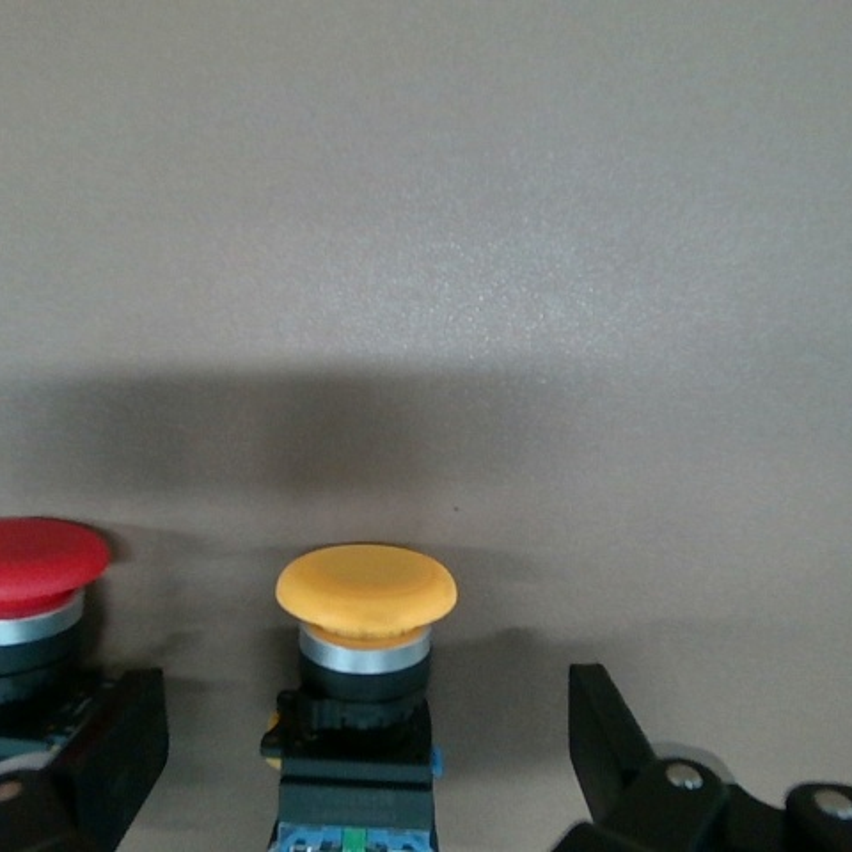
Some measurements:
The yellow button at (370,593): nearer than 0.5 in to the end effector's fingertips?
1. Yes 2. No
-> 2
